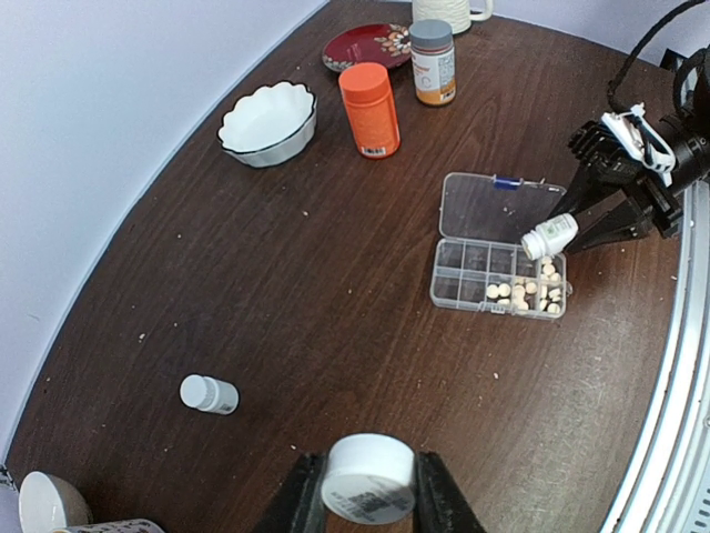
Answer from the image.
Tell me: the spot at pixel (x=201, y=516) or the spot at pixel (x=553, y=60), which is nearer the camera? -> the spot at pixel (x=201, y=516)
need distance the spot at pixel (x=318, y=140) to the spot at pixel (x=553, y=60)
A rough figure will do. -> 39 centimeters
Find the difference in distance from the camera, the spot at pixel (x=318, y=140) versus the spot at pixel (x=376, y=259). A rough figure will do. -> 9 centimeters
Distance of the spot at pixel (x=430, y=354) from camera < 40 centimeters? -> yes
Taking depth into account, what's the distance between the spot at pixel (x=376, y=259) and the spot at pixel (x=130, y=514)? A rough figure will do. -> 41 centimeters
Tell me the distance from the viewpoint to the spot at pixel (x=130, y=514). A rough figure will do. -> 31 centimeters
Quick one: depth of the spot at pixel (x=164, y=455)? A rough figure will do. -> 33 centimeters
